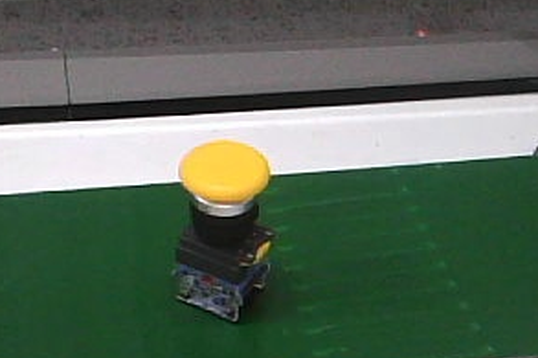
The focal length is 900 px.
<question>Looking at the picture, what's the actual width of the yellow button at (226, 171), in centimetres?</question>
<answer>3.7</answer>
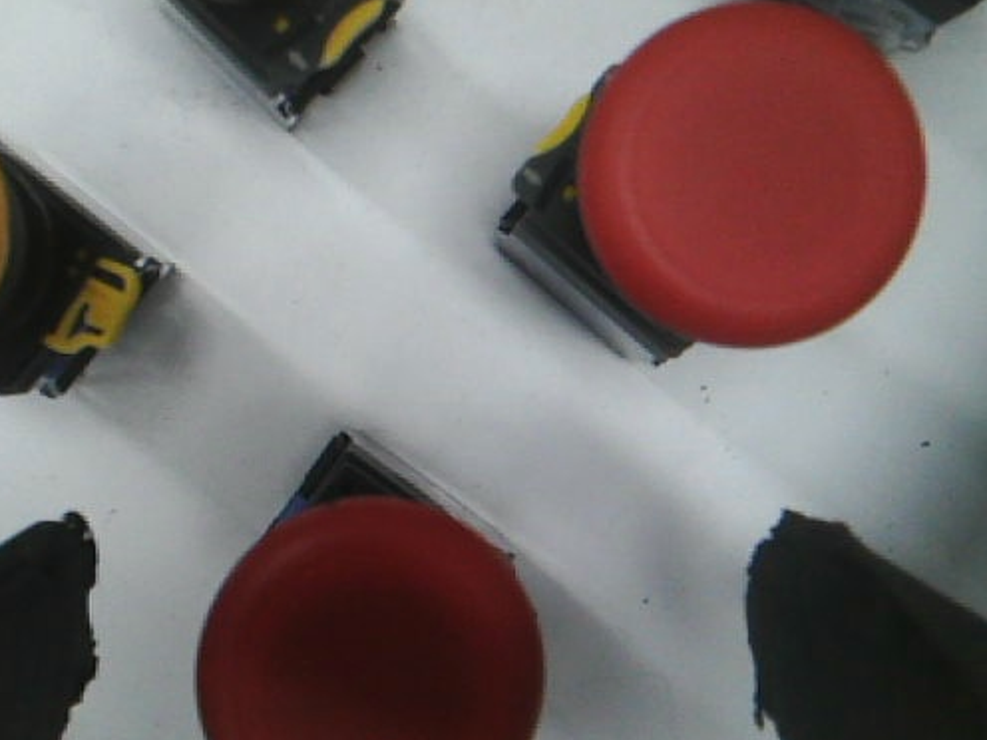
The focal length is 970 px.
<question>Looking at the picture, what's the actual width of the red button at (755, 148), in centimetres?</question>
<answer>3.8</answer>
